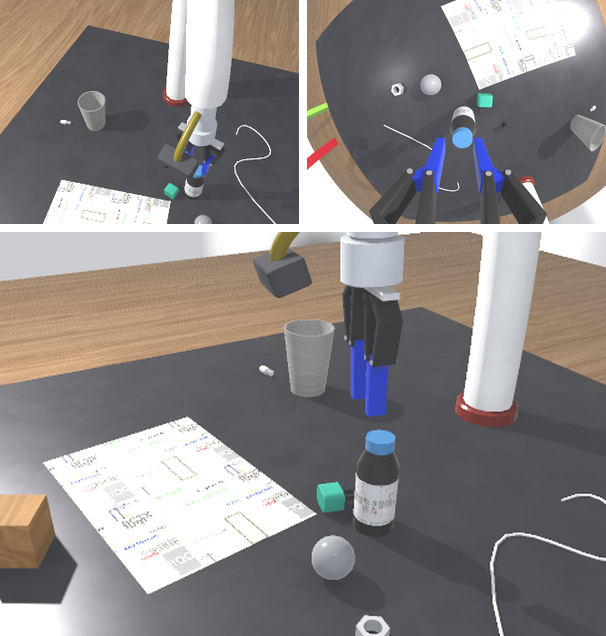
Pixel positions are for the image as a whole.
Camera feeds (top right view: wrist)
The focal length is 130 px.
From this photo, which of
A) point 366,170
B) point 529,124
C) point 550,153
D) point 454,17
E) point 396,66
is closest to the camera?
point 454,17

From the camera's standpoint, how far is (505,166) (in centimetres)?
33.6

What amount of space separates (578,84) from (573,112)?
0.08m

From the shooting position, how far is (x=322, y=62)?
26.3 centimetres

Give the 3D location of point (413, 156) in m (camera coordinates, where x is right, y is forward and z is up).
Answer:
(-0.125, 0.345, -0.129)

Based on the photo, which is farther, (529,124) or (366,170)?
(366,170)

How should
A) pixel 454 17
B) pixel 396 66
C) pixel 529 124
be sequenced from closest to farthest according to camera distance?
pixel 454 17 → pixel 396 66 → pixel 529 124

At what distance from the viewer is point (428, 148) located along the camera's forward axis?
33.1 cm

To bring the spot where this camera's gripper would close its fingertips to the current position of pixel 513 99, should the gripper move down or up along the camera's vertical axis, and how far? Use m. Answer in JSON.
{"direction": "up", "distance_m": 0.066}

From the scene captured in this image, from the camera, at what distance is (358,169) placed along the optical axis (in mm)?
1693

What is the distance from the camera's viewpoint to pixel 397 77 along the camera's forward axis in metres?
0.27

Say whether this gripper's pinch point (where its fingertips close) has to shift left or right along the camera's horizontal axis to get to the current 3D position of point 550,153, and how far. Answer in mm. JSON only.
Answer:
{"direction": "right", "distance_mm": 296}

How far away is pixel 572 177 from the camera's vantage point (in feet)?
1.17

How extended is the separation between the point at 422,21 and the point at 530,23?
0.797 feet

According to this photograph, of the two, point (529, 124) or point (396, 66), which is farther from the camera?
point (529, 124)

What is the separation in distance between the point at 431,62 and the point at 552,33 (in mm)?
301

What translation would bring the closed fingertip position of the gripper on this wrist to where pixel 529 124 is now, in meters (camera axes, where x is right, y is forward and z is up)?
(0.182, 0.147, 0.004)

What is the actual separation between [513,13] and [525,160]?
391 millimetres

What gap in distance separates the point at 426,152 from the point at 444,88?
0.18 metres

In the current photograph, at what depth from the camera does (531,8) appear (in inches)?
7.61

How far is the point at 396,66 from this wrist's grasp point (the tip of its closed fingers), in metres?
0.24

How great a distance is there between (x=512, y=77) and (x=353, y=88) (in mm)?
428

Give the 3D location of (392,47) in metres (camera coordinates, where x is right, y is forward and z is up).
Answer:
(-0.150, 0.249, 0.152)

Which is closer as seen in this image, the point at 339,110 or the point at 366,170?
the point at 339,110

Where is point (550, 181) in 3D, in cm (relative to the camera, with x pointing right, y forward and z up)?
(37.2, 36.0, -27.7)

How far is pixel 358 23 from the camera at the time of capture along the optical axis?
22.4 cm

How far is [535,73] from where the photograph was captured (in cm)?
24.7
